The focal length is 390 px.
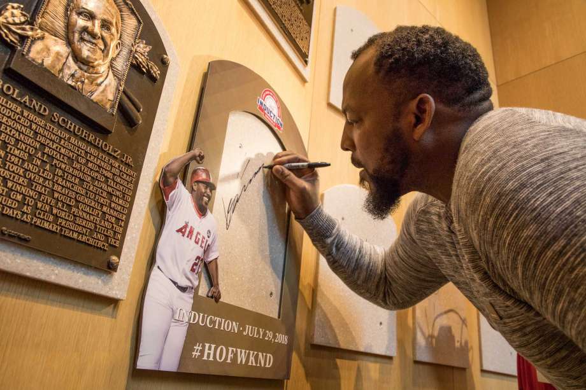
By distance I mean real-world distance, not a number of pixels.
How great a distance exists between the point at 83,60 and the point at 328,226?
67cm

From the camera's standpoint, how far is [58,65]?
0.55m

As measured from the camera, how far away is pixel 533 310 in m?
0.65

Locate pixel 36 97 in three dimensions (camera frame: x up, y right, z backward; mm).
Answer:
(129, -339, -517)

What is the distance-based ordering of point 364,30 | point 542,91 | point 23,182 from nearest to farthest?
point 23,182, point 364,30, point 542,91

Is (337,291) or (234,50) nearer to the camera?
(234,50)

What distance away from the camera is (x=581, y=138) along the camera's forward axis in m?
0.49

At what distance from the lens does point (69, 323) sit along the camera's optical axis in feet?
1.83

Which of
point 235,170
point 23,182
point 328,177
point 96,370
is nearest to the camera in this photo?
point 23,182

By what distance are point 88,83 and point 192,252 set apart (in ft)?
1.09

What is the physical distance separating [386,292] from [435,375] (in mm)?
552

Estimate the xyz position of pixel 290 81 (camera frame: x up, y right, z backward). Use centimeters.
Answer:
(35, -1, -120)

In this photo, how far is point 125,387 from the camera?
62 cm

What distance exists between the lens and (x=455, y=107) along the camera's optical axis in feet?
2.54

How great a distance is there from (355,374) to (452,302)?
2.24 feet

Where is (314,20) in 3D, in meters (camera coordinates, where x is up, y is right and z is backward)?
(0.61, 0.07, -1.37)

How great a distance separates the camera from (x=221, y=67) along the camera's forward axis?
87 cm

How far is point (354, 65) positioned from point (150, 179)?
54 cm

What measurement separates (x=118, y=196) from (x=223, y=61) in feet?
1.38

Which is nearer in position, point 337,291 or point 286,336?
point 286,336

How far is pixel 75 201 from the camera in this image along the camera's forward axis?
1.79ft

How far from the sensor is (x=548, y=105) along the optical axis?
242cm
